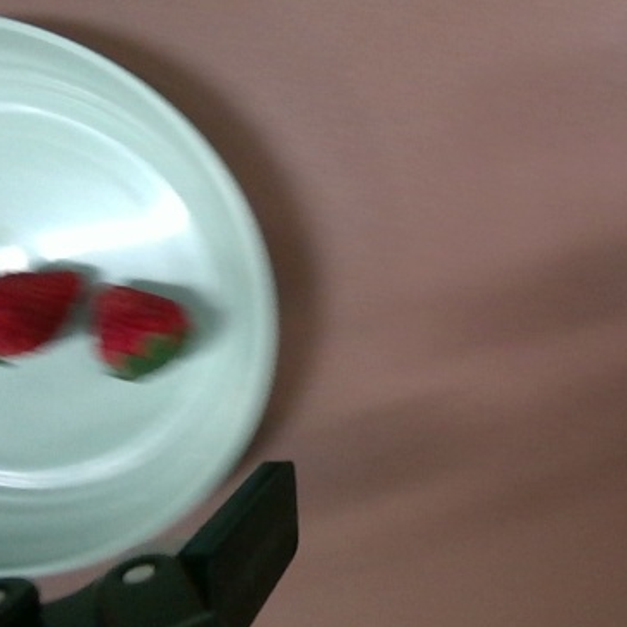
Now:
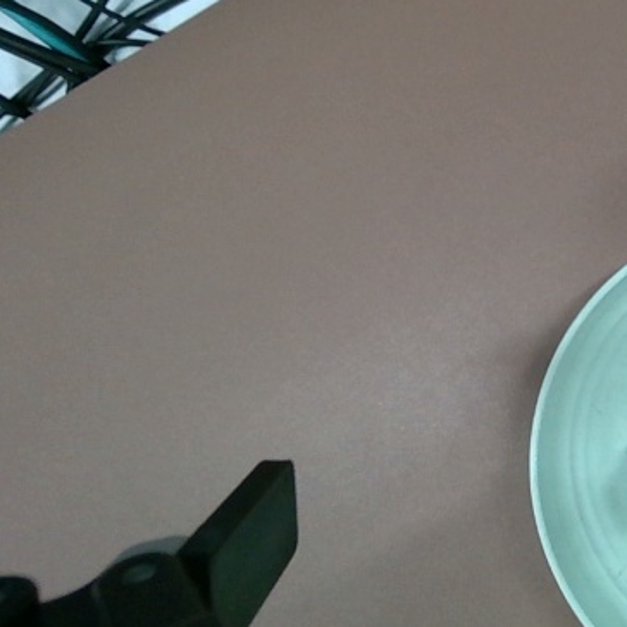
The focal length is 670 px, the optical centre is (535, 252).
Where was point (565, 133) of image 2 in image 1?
out of view
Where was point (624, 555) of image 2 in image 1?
out of view
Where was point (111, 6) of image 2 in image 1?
out of view
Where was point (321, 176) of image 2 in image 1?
out of view
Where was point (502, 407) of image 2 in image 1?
out of view
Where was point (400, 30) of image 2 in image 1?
out of view
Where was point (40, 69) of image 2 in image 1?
out of view
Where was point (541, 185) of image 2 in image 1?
out of view
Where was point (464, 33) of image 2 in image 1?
out of view
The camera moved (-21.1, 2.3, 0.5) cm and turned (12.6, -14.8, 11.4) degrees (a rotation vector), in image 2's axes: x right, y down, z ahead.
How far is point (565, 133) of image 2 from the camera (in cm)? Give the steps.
Same point in image 1: out of view, so can't triangulate
Estimated depth ≈ 29.2 cm
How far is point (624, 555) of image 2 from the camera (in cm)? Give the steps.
Same point in image 1: out of view, so can't triangulate
Estimated depth ≈ 27.1 cm
